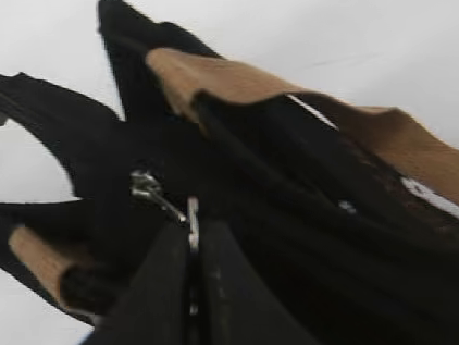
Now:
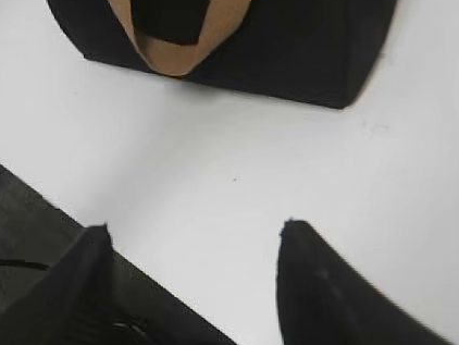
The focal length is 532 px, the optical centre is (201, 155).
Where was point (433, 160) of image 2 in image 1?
out of view
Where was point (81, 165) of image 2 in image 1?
out of view
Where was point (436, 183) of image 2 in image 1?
out of view
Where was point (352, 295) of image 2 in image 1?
on the gripper
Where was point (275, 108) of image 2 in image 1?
out of view
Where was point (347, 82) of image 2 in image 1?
out of view
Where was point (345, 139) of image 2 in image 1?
out of view
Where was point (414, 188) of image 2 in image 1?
out of view
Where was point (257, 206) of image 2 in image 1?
out of view
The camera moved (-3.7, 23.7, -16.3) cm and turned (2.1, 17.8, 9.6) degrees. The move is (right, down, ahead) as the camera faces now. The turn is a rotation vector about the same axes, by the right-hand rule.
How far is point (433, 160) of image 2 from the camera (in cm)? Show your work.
Match in image 1: out of view, so can't triangulate
Depth ~ 36.8 cm
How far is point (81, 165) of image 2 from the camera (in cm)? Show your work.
Match in image 1: out of view, so can't triangulate
Depth ~ 44.5 cm
